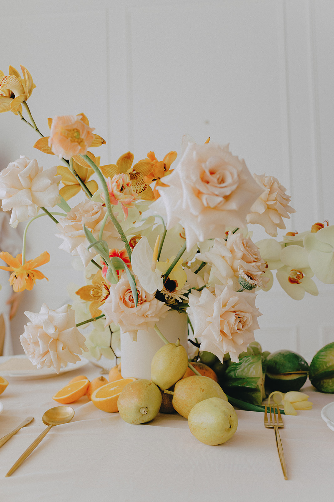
Measured from the camera, the white ceramic vase is 0.743 metres away.
Measured from the camera, the gold spoon seen at (50, 421) is 0.686 metres away.
Measured from the camera, the gold fork is 0.649 metres away.
Measured from the camera, the orange slice seen at (110, 394) is 0.716 metres away.
The maximum extent of the orange slice seen at (110, 394) is roughly 0.069 metres.
The gold fork is roughly 0.020 metres across.
